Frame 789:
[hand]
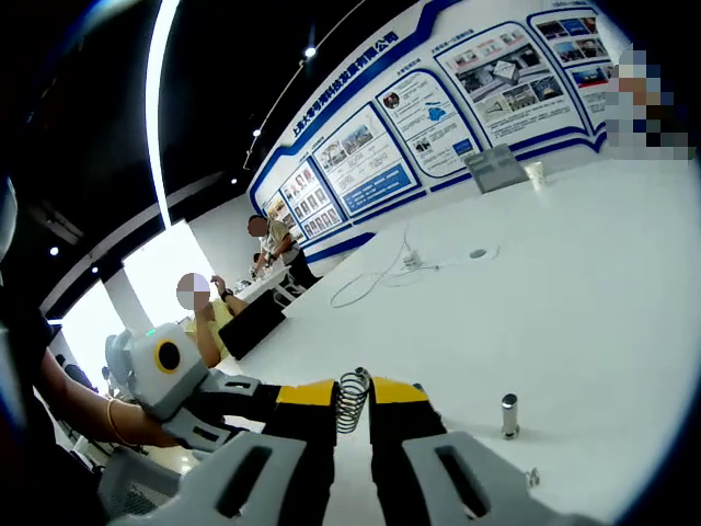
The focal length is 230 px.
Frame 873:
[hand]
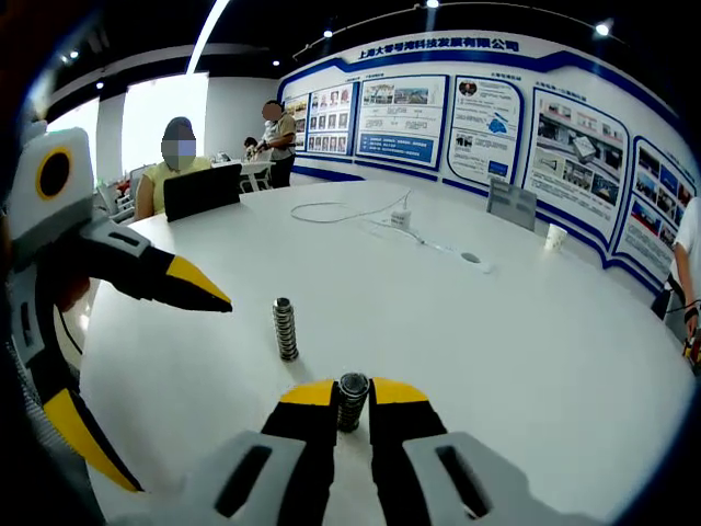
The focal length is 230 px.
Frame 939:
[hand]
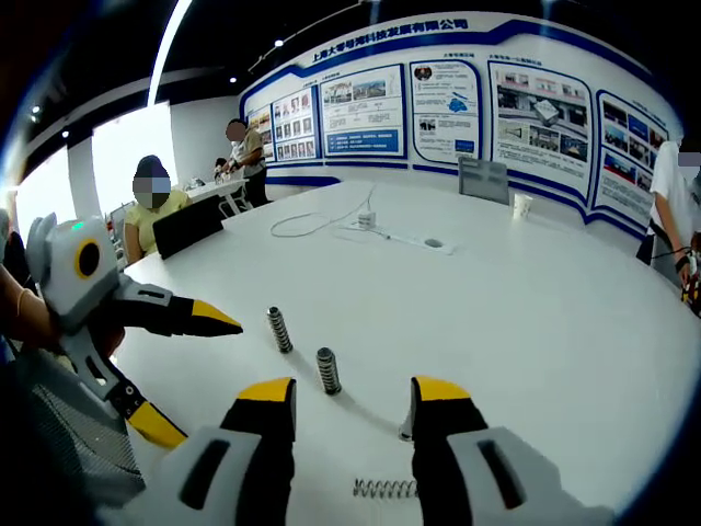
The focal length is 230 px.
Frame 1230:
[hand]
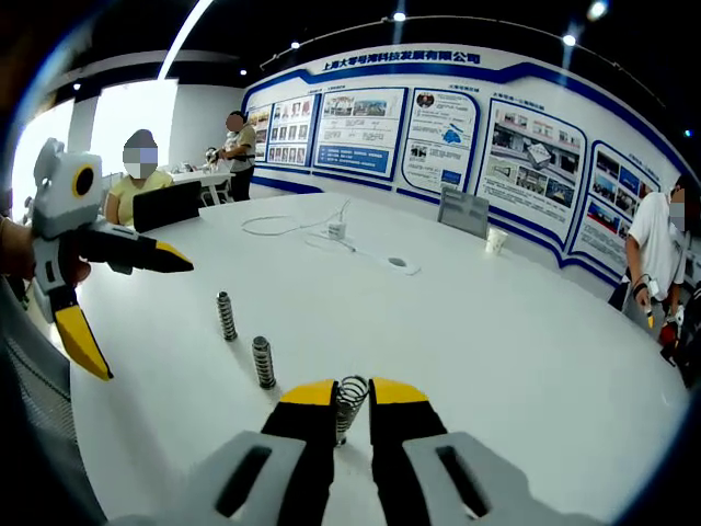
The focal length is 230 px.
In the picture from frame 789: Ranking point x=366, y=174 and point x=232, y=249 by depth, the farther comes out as point x=232, y=249.
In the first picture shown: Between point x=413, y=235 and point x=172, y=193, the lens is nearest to point x=413, y=235.
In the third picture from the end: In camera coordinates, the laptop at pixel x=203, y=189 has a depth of 0.49m.
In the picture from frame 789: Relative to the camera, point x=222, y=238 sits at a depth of 4.25m.
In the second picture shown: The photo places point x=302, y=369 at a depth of 0.17m.
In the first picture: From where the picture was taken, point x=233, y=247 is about 4.38m away.
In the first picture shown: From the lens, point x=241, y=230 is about 4.50m away.
